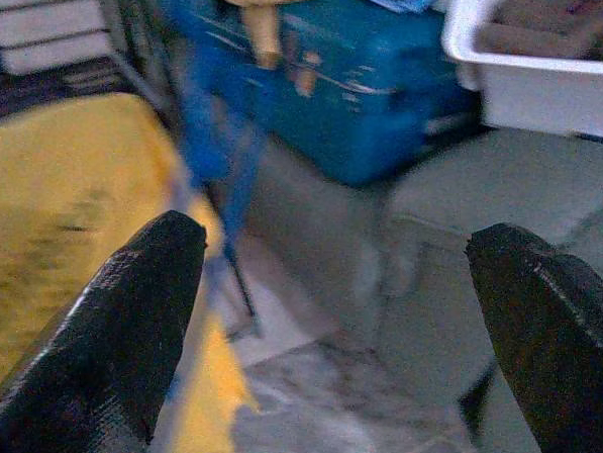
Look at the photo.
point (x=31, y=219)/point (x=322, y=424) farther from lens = Point (x=322, y=424).
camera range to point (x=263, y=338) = 916 mm.
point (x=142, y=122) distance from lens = 350 mm.
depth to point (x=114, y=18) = 891 mm.
